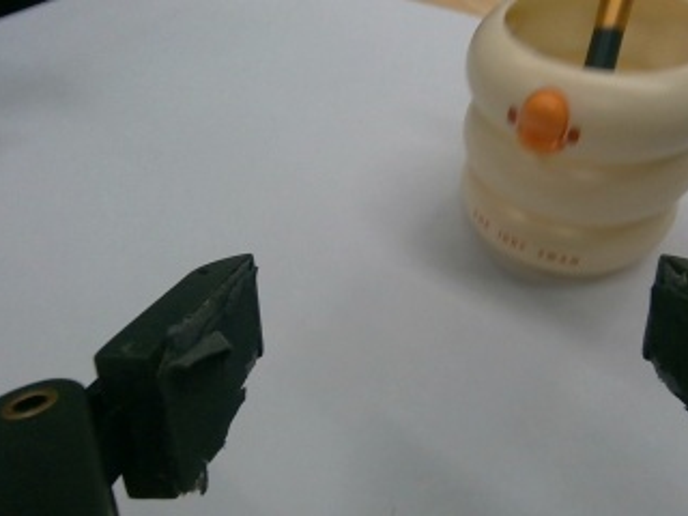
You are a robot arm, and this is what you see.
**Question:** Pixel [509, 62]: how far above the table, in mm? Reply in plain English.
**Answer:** Measured up from the table, pixel [509, 62] is at 96 mm.

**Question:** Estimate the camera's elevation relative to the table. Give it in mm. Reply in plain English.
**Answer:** The camera is 181 mm above the table.

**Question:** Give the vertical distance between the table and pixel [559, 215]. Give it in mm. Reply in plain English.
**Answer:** Pixel [559, 215] is 41 mm above the table.

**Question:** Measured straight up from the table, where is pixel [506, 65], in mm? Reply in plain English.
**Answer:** Relative to the table, the height of pixel [506, 65] is 95 mm.

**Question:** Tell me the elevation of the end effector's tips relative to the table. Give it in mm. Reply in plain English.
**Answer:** To bring its tips level with the table, the hand must descend 90 mm.

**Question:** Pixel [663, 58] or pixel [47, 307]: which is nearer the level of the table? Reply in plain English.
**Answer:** Of pixel [663, 58] and pixel [47, 307], pixel [47, 307] is lower.

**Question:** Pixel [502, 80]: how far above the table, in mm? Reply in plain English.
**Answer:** Relative to the table, the height of pixel [502, 80] is 92 mm.

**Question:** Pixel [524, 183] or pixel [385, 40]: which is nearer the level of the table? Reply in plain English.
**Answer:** Of pixel [524, 183] and pixel [385, 40], pixel [385, 40] is lower.

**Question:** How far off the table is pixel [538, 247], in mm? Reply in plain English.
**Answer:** Relative to the table, the height of pixel [538, 247] is 22 mm.

